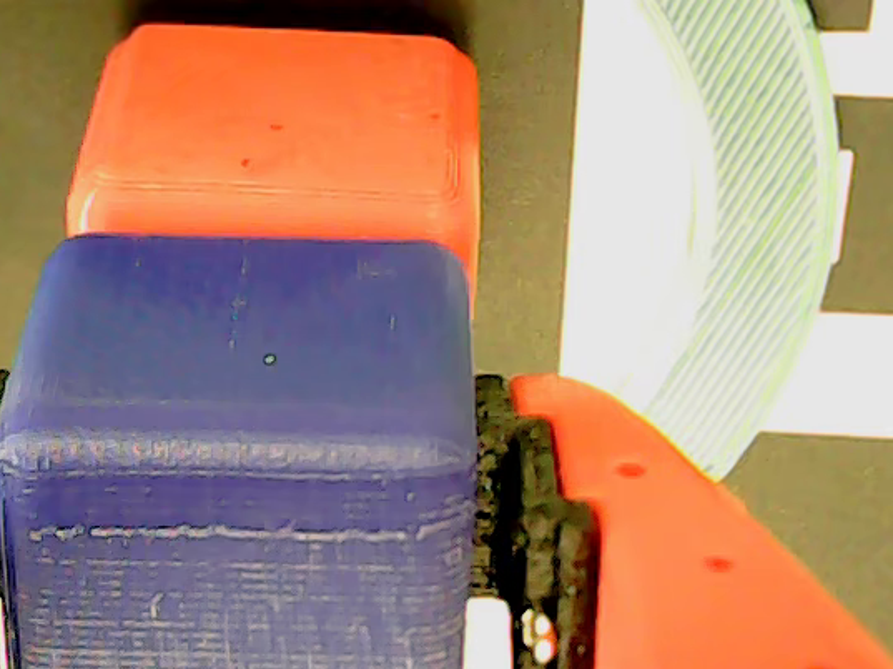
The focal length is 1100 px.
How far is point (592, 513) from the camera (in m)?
0.104
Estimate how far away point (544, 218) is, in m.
0.185
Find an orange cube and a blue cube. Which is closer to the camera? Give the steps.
Orange cube: at (230, 132), depth ≈ 14.5 cm
Blue cube: at (233, 450), depth ≈ 10.0 cm
Compare the depths: 10.0 < 14.5
Closer to the camera: blue cube
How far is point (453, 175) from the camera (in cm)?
14.3
